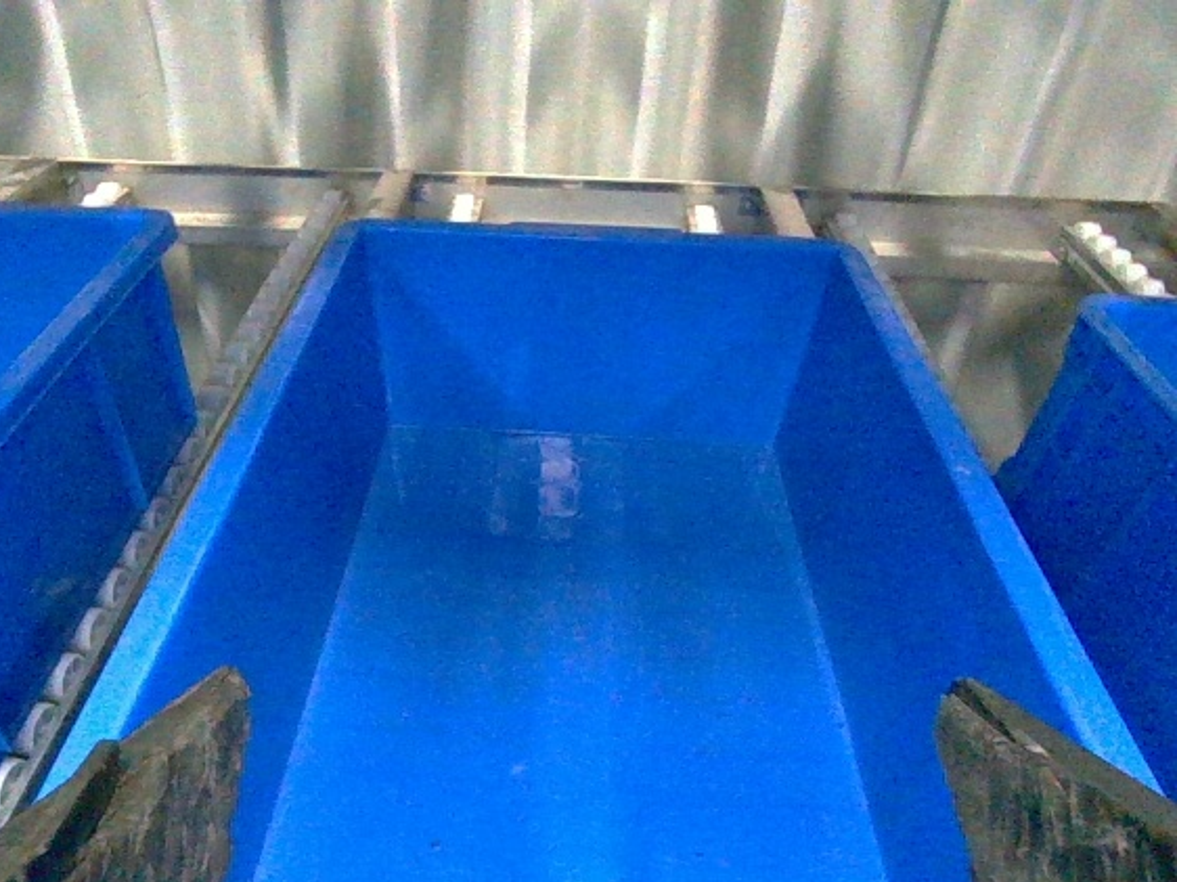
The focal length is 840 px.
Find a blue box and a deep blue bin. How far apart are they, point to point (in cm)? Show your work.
Blue box: at (1090, 480), depth: about 48.9 cm
Deep blue bin: at (597, 549), depth: about 59.7 cm
Gap across the image: about 28.3 cm
Depth gap = 59.7 - 48.9 = 10.8 cm
Total distance = sqrt(gap across the image^2 + depth gap^2) = sqrt(28.3^2 + 10.8^2) = 30.3 cm
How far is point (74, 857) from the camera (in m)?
0.07
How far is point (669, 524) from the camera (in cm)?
61.8
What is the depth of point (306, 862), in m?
0.41
